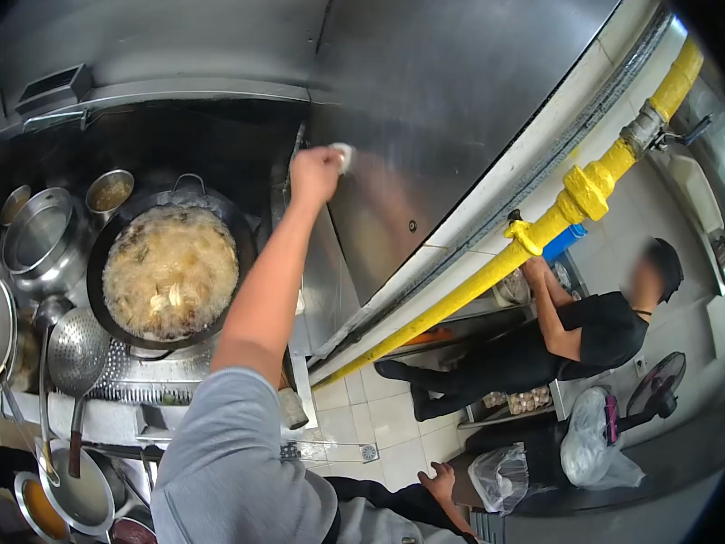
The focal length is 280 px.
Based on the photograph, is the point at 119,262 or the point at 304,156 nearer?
the point at 304,156

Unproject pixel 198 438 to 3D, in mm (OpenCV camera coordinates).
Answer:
(-120, 123, 152)

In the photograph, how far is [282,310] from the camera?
0.342m

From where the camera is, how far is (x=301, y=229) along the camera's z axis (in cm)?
37.3

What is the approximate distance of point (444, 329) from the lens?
170.1cm

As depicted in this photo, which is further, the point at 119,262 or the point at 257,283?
the point at 119,262

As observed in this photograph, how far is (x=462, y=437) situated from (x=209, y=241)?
5.836 feet

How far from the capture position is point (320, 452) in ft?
3.902

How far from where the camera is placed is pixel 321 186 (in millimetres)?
392

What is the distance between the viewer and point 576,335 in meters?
0.672

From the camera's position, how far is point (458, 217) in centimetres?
27.9

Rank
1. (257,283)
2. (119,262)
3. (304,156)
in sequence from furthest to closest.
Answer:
(119,262) > (304,156) > (257,283)

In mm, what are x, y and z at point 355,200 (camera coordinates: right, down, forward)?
(-14, -146, 558)

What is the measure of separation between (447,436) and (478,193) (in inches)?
67.65

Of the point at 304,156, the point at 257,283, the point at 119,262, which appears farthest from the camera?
the point at 119,262

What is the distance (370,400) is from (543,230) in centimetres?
139.5

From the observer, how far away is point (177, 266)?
55.1 centimetres

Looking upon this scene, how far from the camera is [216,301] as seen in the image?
55.9 cm

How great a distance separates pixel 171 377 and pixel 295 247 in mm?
511

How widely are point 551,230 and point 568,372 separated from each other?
0.806m

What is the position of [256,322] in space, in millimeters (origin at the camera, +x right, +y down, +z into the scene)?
(-128, 60, 317)

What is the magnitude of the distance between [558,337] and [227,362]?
2.961 feet
